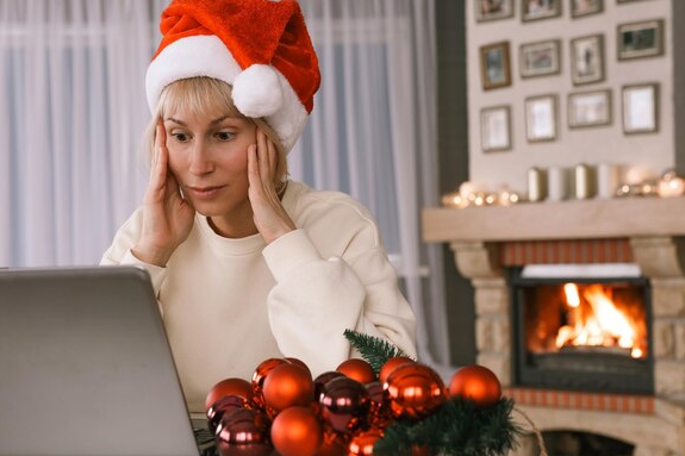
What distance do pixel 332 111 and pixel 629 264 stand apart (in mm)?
1707

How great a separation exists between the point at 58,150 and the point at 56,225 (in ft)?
1.22

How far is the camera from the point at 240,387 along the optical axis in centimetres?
93

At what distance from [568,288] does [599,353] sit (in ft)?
1.05

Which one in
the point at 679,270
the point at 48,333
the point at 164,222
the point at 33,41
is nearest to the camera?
the point at 48,333

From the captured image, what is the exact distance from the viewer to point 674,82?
4.03 metres

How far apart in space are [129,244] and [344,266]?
1.42 feet

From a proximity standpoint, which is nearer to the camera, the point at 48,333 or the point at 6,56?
the point at 48,333

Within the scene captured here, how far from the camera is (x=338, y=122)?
16.8 ft

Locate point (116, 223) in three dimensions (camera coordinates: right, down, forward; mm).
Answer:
(-1126, -24, 5001)

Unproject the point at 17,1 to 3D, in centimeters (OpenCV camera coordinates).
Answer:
(-161, -112, 496)

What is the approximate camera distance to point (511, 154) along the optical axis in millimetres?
4489

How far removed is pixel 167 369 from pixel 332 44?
4.39 meters

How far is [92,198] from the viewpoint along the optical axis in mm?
4992

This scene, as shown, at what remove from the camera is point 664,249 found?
3.84 meters

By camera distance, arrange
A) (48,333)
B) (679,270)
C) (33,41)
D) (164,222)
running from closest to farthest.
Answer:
(48,333) → (164,222) → (679,270) → (33,41)

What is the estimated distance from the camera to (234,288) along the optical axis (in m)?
1.58

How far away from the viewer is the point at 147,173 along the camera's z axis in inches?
69.6

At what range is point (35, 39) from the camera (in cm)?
496

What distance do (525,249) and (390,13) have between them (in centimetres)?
149

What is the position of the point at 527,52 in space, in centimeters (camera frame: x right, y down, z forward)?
(81, -77, 443)

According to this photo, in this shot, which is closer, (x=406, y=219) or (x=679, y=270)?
(x=679, y=270)

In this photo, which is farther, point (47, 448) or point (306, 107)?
point (306, 107)
